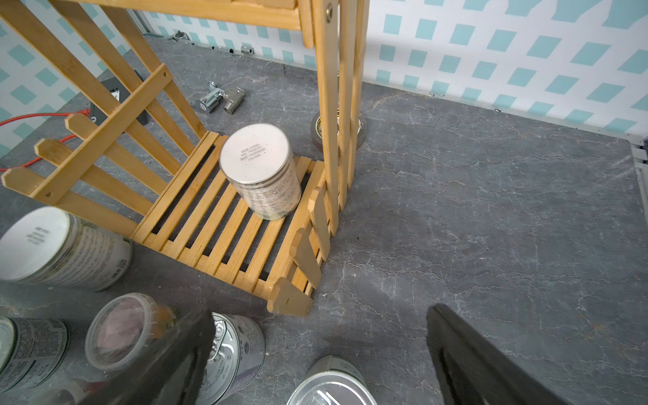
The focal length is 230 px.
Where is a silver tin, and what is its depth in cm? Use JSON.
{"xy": [334, 383], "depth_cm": 17.1}
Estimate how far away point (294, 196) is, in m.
0.321
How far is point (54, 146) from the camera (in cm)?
23.6
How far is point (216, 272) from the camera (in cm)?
31.5
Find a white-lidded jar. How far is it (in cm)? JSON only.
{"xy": [257, 163], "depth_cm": 26.5}
